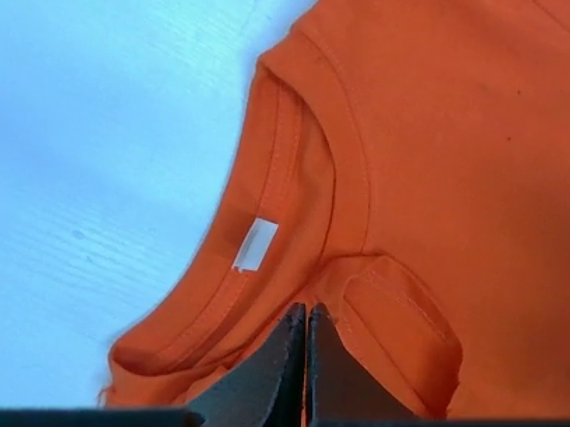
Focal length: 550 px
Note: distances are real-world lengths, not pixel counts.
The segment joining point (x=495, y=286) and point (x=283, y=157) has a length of 13.3 cm.
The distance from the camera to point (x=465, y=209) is 27.7 cm.
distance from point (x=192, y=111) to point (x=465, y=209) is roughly 14.4 cm
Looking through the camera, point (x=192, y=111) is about 26.4 cm away.
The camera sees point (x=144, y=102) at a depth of 26.2 cm.
